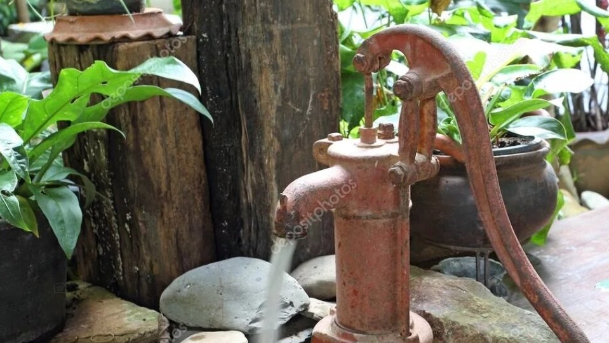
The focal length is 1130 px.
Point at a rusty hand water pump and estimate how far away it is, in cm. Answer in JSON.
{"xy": [386, 249], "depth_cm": 112.7}
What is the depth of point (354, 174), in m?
1.10
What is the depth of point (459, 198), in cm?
135.0
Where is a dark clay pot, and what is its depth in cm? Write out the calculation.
Pixel: (457, 198)
Edges: (410, 221), (555, 177)
Size in pixels = √((555 - 410)² + (221 - 177)²) = 152 px
Real size ≈ 18.3 cm
Depth = focal length · real size / size in pixels = 1130 · 18.3 / 152 = 136.0 cm
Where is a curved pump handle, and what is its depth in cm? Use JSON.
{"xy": [475, 149], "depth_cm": 106.6}
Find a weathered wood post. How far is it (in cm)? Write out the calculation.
Pixel: (142, 178)
Edges: (132, 42), (150, 306)
Size in pixels = √((150 - 132)² + (306 - 42)²) = 265 px
Real size ≈ 32.2 cm
Depth = focal length · real size / size in pixels = 1130 · 32.2 / 265 = 137.3 cm
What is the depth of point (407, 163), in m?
1.09
